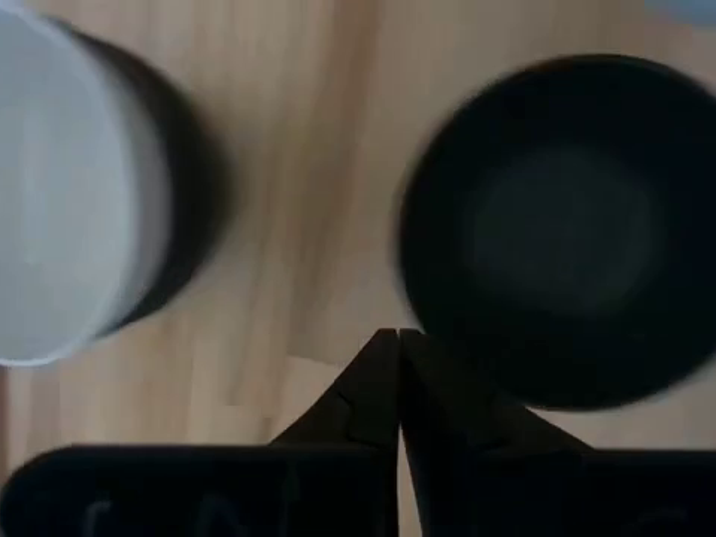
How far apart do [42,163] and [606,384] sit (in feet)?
0.960

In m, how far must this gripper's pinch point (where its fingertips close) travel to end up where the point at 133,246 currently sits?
0.135

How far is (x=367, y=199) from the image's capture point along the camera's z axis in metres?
0.293

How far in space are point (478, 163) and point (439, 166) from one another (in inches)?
1.19

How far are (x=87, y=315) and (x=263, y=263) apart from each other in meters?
0.118

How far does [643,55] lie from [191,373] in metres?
0.340

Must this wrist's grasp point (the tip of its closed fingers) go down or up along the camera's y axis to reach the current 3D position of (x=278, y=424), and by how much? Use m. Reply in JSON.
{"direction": "down", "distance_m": 0.089}

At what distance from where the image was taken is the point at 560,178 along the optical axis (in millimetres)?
253

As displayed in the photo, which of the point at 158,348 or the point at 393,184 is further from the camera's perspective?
the point at 158,348

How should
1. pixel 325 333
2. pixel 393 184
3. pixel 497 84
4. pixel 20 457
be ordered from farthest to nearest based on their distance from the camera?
pixel 20 457, pixel 325 333, pixel 393 184, pixel 497 84

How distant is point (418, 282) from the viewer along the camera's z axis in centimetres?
23.4

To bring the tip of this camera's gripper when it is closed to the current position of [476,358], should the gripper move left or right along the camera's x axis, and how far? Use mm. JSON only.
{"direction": "right", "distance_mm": 46}

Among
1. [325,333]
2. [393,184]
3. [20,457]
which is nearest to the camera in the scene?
[393,184]

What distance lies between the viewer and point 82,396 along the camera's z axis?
0.375 metres

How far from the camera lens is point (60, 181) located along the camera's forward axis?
245 mm

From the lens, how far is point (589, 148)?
0.793ft

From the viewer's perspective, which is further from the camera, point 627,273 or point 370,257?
point 370,257

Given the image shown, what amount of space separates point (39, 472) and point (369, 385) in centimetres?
4.9

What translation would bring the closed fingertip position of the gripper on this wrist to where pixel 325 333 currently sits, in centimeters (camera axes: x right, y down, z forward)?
(-3.2, 2.2, 20.7)

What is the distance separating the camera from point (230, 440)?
35.0 centimetres

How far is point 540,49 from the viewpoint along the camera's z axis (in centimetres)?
25.7

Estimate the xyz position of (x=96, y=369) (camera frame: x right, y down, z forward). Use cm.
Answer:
(-20.0, 7.7, 36.7)

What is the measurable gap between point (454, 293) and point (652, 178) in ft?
0.359

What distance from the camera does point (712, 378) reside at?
26.7 cm

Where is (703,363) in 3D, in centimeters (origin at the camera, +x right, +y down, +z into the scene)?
(14.5, 4.0, 19.9)

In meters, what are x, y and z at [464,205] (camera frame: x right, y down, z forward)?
(0.057, -0.034, 0.259)

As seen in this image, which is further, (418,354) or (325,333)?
(325,333)
